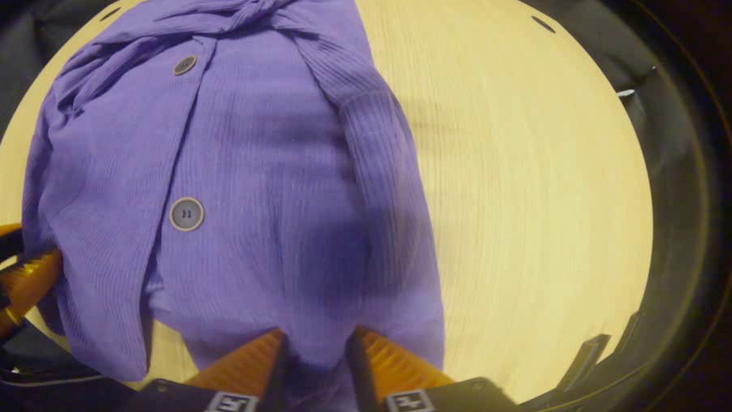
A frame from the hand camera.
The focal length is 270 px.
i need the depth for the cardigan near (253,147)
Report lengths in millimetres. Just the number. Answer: 118
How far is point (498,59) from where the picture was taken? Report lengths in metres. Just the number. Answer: 0.188
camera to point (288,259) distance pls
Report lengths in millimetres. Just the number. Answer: 112
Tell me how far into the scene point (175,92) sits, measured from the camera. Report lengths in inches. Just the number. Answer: 4.4
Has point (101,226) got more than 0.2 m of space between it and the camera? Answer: No
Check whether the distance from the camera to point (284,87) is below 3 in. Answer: No
